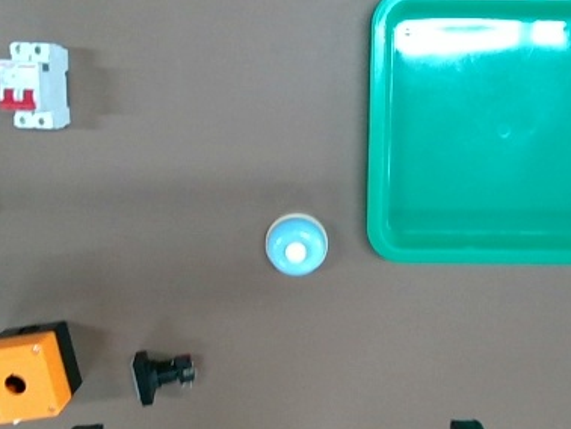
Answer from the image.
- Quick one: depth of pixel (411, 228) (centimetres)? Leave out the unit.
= 59.7
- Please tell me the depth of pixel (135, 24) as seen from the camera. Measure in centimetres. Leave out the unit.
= 57.5
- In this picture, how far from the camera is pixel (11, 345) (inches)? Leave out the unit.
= 23.3
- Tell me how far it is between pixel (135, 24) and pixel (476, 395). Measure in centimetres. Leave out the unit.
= 52.7
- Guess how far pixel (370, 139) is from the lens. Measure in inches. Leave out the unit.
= 22.0
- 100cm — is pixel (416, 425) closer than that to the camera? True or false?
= true
